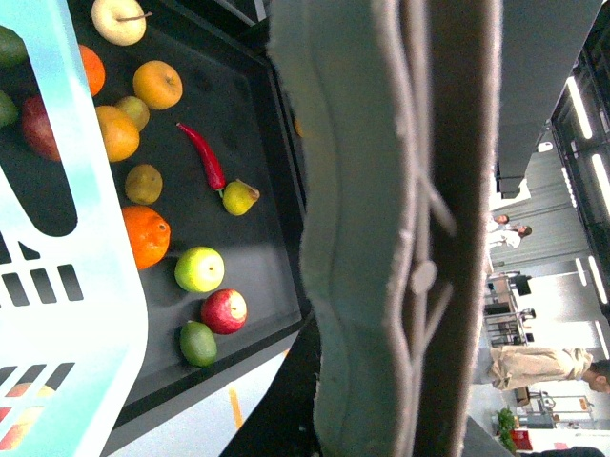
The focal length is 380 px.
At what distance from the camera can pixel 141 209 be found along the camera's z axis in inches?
21.71

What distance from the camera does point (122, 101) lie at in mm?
604

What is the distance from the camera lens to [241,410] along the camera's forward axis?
7.2 cm

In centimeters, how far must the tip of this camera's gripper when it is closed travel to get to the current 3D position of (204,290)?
57.2

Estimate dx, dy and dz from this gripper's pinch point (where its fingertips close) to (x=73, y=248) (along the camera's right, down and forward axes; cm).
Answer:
(-13.5, -1.2, 10.5)

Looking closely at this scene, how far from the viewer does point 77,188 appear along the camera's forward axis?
19.5cm

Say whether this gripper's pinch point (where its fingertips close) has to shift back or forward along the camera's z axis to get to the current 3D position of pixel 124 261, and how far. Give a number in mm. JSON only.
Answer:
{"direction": "forward", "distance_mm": 122}

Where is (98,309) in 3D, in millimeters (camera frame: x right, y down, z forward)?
(-122, 46, 224)

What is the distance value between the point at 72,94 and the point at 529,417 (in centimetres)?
21.6

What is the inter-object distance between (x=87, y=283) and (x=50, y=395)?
62mm

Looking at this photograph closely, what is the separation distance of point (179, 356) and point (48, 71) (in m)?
0.52

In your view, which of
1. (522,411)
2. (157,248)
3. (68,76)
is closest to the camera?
(522,411)

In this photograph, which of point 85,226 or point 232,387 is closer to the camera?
point 232,387

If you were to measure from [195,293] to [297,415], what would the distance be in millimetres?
643

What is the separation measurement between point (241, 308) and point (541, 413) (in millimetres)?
633

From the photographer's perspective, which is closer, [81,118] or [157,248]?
[81,118]

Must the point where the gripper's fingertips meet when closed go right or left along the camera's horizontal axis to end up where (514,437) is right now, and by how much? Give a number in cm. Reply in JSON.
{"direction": "right", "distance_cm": 2.5}

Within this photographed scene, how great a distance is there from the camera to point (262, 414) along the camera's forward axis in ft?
0.23

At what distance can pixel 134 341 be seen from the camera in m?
0.21

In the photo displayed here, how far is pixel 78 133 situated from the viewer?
0.19 m

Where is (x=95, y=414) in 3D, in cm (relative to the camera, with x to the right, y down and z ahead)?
(-9.8, 8.6, 17.6)

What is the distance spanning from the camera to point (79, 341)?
0.21 meters

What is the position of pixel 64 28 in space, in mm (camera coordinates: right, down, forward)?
(-124, -106, 195)

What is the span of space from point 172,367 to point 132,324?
42.5 centimetres

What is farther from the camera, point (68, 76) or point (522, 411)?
point (68, 76)

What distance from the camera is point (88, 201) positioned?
0.20 meters

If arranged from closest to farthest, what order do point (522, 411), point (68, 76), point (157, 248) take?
point (522, 411), point (68, 76), point (157, 248)
